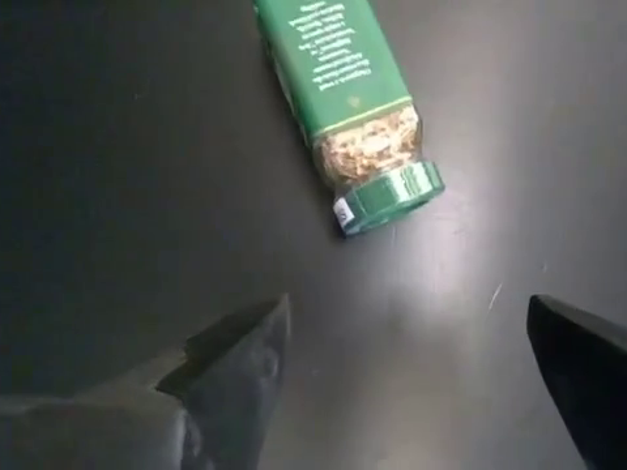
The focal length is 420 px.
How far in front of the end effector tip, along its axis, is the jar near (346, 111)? 6.6 cm
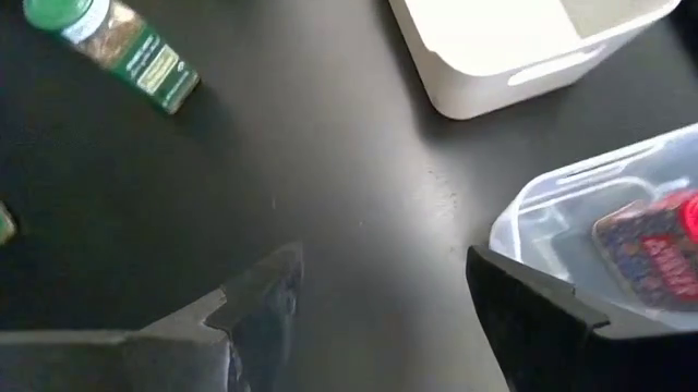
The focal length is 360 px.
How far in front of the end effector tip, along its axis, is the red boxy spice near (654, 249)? 7.9 cm
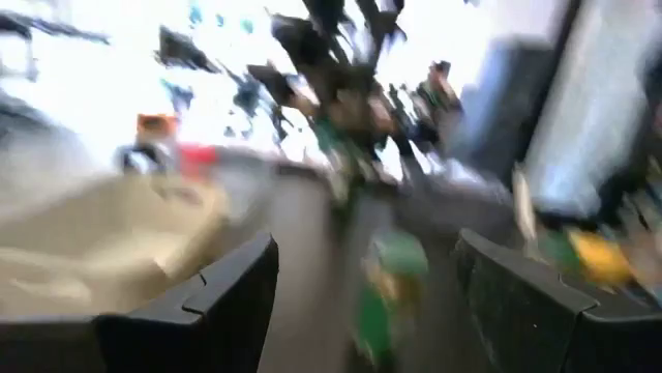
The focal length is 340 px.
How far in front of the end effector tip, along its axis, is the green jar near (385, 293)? 15.6 cm
